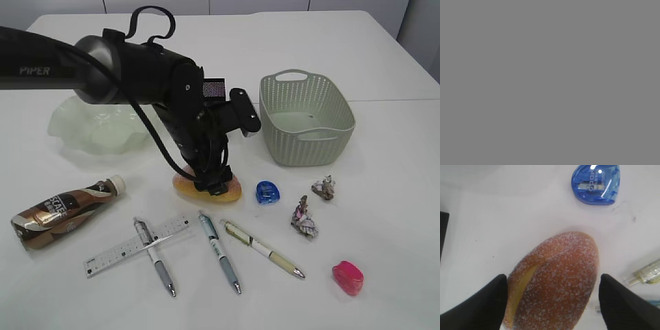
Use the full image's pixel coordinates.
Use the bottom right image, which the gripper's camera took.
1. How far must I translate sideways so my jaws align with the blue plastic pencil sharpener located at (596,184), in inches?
Something like 1.4 in right.
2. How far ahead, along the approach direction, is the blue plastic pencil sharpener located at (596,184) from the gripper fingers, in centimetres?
The blue plastic pencil sharpener located at (596,184) is 4.3 cm ahead.
